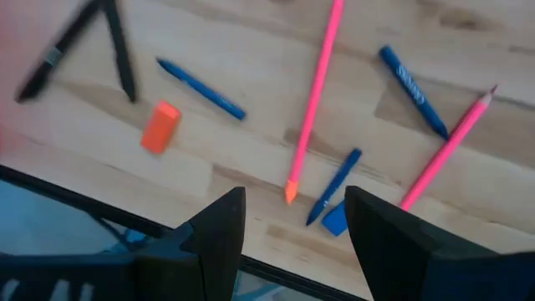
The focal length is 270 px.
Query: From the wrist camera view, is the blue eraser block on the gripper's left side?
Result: no
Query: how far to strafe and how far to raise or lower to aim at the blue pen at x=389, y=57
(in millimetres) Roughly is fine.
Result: right: 74 millimeters / up: 50 millimeters
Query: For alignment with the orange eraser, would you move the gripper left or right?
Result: left
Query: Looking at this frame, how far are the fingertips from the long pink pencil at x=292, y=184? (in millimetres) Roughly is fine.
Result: approximately 137 millimeters
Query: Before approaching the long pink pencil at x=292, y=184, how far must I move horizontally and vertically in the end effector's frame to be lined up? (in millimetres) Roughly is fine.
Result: right: 7 millimeters / down: 59 millimeters
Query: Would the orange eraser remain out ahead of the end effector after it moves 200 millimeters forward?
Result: no
